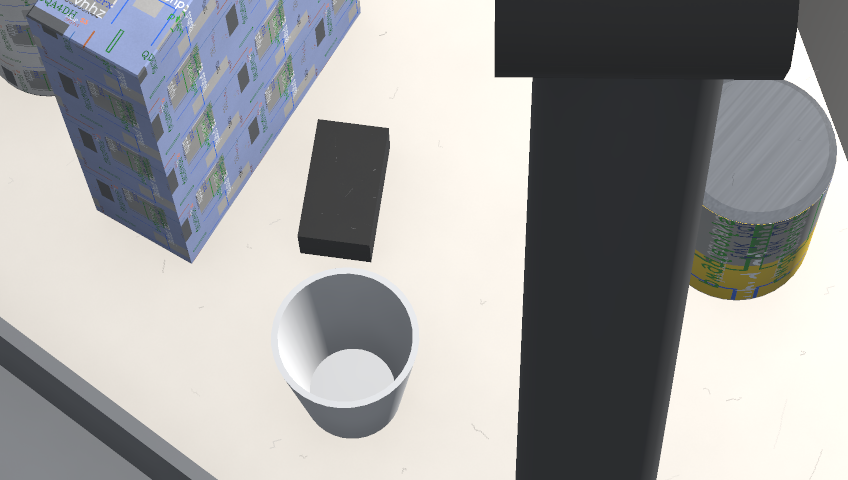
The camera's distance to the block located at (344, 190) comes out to 1.26 m.
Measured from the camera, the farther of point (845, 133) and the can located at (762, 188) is point (845, 133).
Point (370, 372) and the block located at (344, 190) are 0.09 m apart.
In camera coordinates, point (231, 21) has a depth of 1.14 m.
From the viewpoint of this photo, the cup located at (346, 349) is 1.25 m away.
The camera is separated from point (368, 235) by 1.25 m.
